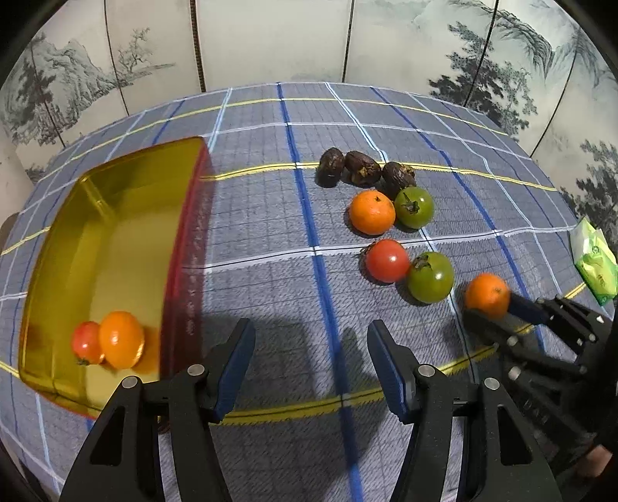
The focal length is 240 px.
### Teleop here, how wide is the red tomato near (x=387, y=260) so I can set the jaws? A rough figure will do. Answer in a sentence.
Measured across, the red tomato near (x=387, y=260) comes to 32 millimetres.

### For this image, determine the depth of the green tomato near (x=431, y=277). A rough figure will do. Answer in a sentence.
The camera is separated from the green tomato near (x=431, y=277) by 142 millimetres.

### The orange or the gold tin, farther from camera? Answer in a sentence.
Comparing the orange with the gold tin, the object at greater depth is the gold tin.

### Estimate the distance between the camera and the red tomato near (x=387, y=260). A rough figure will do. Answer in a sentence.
The camera depth at the red tomato near (x=387, y=260) is 154 millimetres.

